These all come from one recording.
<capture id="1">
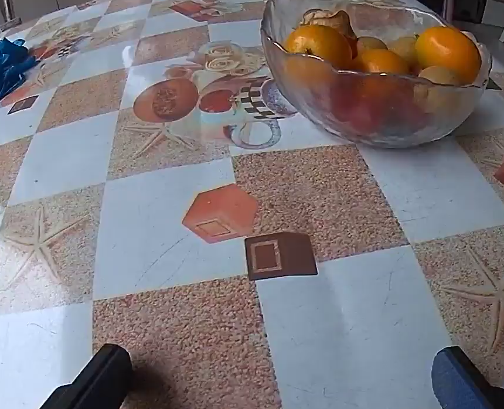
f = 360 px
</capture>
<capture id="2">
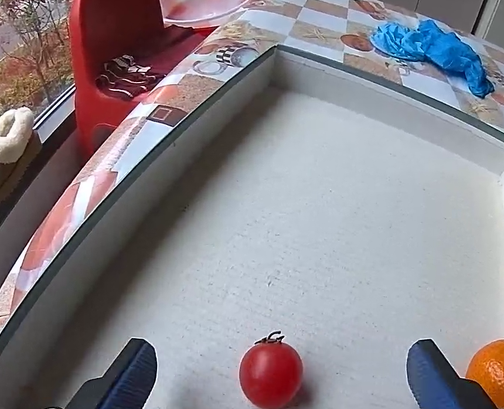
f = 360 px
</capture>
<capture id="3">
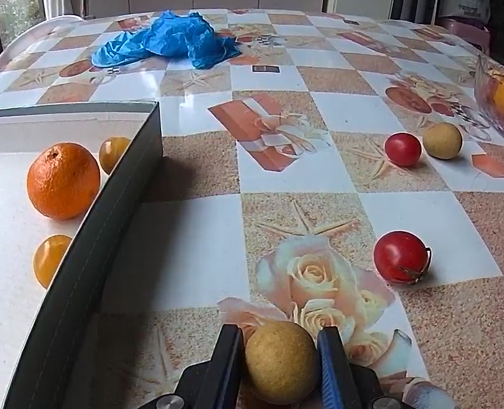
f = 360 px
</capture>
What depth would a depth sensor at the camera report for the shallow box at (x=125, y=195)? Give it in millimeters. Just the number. 159
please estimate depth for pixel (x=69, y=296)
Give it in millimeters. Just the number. 112
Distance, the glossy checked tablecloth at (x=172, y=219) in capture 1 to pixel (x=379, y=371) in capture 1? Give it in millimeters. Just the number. 102
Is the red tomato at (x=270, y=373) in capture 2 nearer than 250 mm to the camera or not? yes
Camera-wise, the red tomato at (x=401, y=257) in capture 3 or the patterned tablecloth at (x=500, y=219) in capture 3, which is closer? red tomato
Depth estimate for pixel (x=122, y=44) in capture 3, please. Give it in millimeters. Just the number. 367
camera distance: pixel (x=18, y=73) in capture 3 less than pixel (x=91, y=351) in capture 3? no
